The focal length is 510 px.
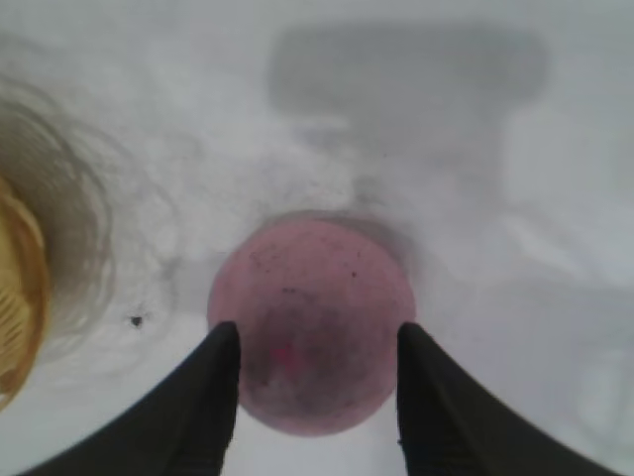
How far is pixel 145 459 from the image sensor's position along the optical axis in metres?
0.068

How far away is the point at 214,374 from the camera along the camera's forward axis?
0.096 m

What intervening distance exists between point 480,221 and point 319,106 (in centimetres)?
5.9

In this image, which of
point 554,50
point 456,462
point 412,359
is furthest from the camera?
point 554,50

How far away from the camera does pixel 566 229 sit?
5.77 inches

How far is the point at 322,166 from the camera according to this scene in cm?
15.7

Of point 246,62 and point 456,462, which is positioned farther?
point 246,62

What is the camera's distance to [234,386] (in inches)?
4.47

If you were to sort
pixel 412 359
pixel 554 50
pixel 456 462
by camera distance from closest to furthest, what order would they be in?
pixel 456 462, pixel 412 359, pixel 554 50

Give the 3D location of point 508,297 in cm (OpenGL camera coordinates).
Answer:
(5.6, -2.1, -15.3)

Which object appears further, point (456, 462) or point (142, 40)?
point (142, 40)

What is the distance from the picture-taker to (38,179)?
0.176m

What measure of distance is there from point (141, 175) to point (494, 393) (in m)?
0.133

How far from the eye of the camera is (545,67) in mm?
141

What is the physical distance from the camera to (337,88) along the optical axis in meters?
0.152

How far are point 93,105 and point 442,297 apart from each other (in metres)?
0.128

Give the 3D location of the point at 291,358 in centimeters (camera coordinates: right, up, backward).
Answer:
(-0.7, -3.2, -12.3)

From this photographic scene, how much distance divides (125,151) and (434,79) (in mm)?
101

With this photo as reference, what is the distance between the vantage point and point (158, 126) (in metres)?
0.165

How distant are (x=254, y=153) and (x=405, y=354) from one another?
81 millimetres

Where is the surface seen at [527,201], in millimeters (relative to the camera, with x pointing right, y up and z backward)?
(60, 7, -147)

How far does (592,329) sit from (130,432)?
131 mm
